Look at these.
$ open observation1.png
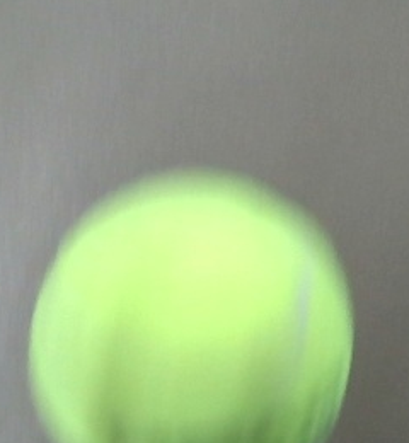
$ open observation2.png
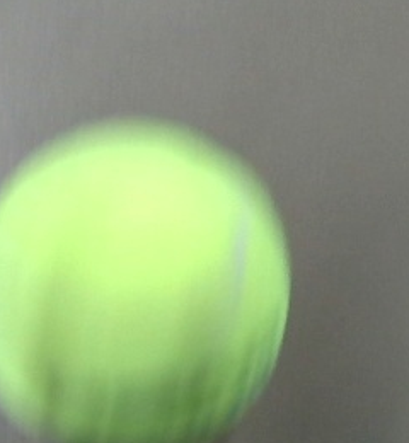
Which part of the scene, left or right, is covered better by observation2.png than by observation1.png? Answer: right
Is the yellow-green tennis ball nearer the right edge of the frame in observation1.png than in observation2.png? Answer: yes
